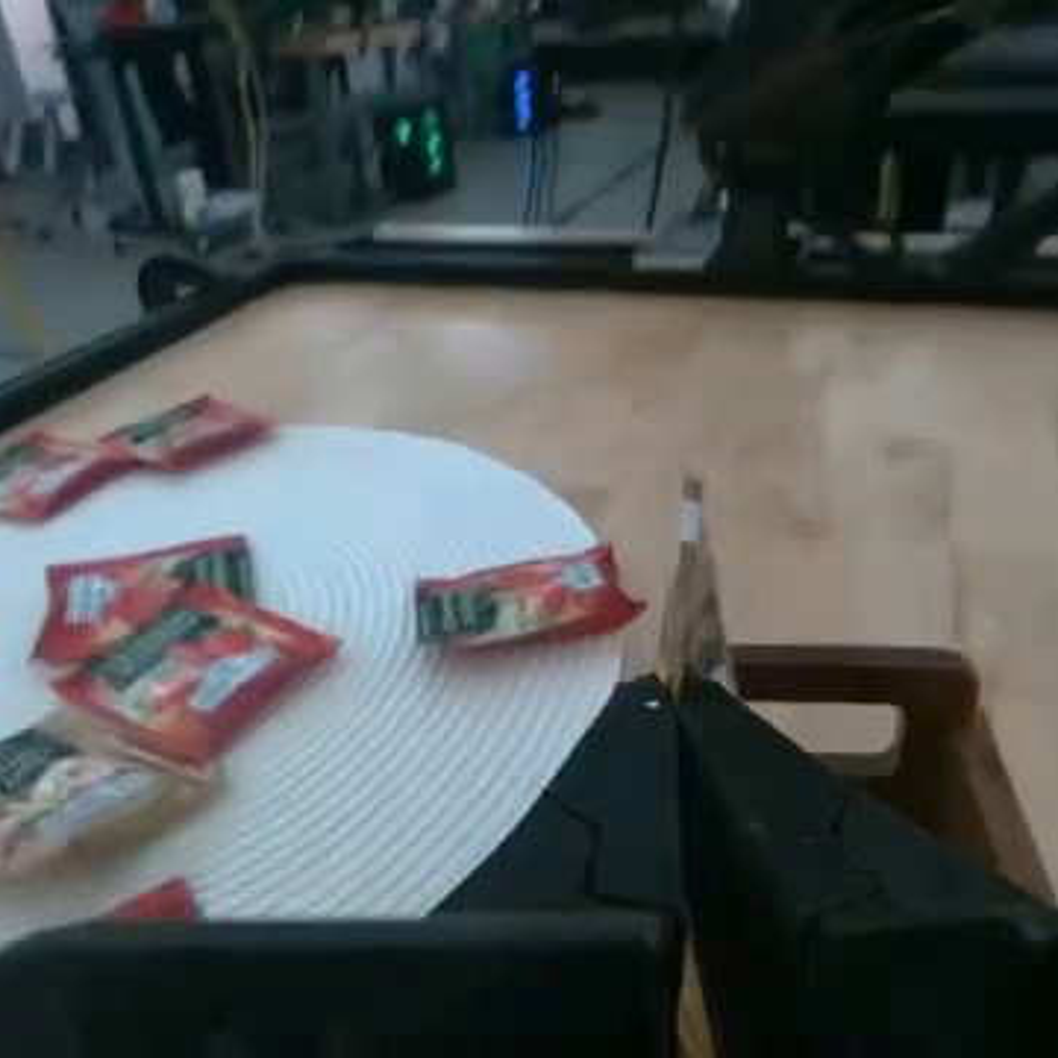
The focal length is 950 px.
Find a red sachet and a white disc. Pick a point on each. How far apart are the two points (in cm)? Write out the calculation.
Red sachet: at (545, 601), depth ≈ 32.0 cm
White disc: at (395, 765), depth ≈ 27.4 cm
Gap across the image ≈ 6.1 cm
Depth gap = 32.0 - 27.4 = 4.6 cm
Distance = √(gap across the image² + depth gap²) = √(6.1² + 4.6²) = 7.6 cm
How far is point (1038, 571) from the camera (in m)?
0.342
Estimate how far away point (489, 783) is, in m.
0.266
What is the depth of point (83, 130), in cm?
463.2
